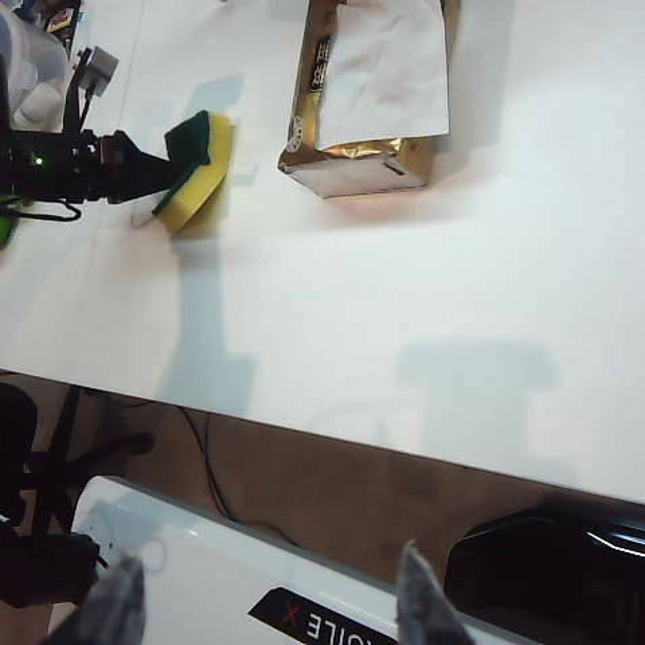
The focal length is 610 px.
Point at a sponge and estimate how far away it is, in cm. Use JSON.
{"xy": [199, 141], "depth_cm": 57.3}
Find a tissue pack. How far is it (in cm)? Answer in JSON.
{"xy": [382, 164], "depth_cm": 38.7}
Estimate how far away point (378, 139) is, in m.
0.379
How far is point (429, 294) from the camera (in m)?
0.395
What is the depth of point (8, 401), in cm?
187.1
